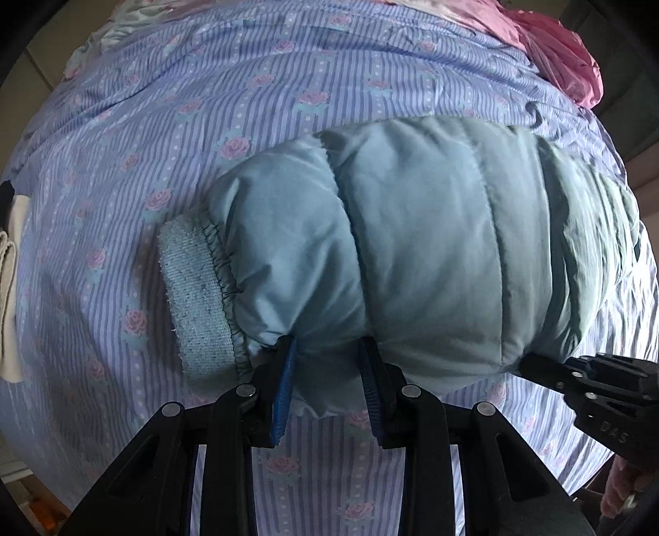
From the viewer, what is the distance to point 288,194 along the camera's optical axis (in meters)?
0.092

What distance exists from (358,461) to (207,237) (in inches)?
6.04

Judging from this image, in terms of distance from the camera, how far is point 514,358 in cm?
11.4

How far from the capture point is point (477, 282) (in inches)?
3.94

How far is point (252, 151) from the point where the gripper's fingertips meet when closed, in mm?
135

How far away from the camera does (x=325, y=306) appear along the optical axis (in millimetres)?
100

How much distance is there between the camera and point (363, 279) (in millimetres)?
100

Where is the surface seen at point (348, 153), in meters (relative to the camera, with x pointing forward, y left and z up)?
(0.095, -0.009, 0.052)

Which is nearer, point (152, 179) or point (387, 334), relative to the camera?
point (387, 334)

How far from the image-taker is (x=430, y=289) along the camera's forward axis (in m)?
0.099

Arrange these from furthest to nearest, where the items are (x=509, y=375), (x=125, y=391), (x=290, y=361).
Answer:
(x=509, y=375)
(x=125, y=391)
(x=290, y=361)

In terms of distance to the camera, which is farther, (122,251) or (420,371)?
(122,251)

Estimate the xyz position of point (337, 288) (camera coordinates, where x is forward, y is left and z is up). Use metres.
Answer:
(0.098, -0.004, -0.003)

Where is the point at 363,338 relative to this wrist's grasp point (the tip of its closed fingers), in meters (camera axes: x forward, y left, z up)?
(-0.025, -0.016, 0.010)

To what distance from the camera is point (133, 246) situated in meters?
0.138

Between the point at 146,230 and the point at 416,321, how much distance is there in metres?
0.176

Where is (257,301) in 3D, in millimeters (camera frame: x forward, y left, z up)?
(93, 26, -8)

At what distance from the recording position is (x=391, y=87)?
171 mm

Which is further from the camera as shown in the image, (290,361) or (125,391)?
(125,391)

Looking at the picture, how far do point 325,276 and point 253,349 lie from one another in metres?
0.043

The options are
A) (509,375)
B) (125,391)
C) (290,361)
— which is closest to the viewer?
(290,361)

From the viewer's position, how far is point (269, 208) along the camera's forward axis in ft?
0.299

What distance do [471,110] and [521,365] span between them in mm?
235

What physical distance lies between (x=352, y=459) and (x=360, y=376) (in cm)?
7.1

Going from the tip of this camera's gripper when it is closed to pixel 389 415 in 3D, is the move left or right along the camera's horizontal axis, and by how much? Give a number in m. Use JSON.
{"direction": "right", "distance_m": 0.020}

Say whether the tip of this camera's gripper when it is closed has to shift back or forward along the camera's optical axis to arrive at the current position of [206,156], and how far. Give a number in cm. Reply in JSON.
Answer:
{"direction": "forward", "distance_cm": 2.1}

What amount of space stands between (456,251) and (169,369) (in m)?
0.172
